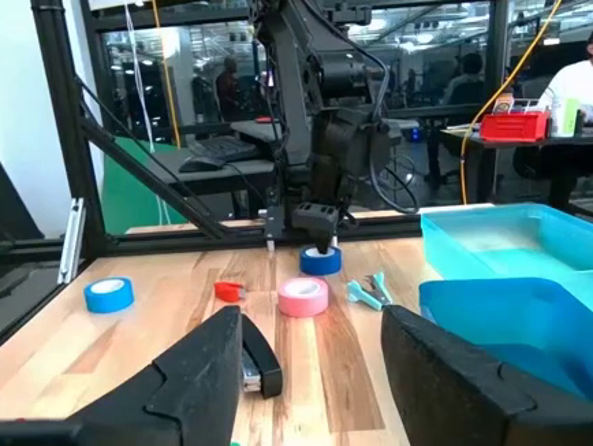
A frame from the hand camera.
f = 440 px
- In this image, is the blue roll @ (108, 293) narrower than 100 mm? (Y/N)
- Y
- In this image, is the pink roll @ (305, 289) narrower than 100 mm? (Y/N)
- Y
- what depth is the pink roll @ (305, 289) at
- 544 mm
